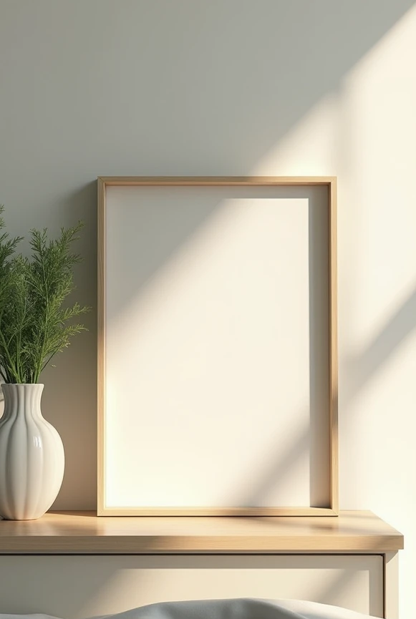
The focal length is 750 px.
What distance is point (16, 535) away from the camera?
159cm

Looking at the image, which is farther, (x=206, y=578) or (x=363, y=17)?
(x=363, y=17)

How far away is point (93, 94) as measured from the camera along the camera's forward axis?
2.01 meters

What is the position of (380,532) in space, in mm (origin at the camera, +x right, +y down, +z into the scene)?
(385, 496, 1661)

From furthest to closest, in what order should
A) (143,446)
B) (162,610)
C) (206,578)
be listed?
(143,446), (206,578), (162,610)

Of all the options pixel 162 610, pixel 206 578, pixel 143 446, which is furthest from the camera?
pixel 143 446

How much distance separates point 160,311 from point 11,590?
76 centimetres

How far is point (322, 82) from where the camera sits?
2.04m

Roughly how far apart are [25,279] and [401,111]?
1095mm

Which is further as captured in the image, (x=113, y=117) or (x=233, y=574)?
(x=113, y=117)

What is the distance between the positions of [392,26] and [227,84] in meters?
0.48

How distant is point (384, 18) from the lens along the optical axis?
6.72 feet

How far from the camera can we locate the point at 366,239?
6.61ft

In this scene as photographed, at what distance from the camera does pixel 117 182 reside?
1.94 m

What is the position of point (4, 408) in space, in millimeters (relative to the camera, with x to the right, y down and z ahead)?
(-502, 244, 1830)

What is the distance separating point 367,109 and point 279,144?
258 millimetres

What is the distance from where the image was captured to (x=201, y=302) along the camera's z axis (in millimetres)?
1949

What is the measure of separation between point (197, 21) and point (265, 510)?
4.29 feet

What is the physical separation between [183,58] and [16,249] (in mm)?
683

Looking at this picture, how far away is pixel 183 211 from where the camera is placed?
1.96 m

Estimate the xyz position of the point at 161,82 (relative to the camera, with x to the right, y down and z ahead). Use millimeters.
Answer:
(-125, -611, 2018)

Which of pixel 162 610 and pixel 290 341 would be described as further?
pixel 290 341

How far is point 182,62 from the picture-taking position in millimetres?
2020
